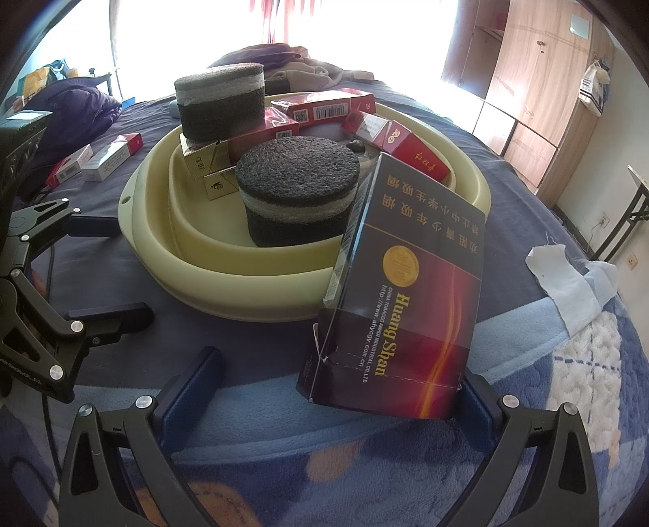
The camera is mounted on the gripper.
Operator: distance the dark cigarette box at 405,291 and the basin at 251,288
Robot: 0.054 metres
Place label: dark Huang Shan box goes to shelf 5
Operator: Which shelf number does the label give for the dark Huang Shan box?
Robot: The label gives shelf 5.
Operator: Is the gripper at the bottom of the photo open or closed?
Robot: The gripper is open.
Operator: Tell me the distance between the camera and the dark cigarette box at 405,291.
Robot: 0.080 metres
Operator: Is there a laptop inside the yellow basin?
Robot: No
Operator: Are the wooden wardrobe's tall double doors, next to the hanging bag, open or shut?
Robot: Shut
